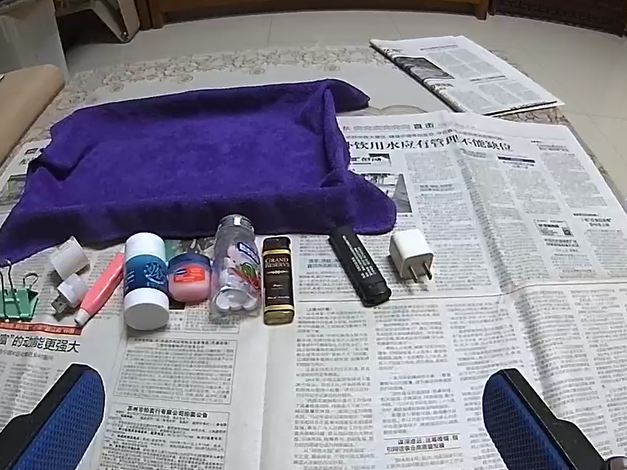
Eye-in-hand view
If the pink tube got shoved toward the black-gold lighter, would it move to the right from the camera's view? yes
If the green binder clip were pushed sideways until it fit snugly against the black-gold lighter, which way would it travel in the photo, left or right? right
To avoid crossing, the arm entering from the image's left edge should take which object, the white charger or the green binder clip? the green binder clip
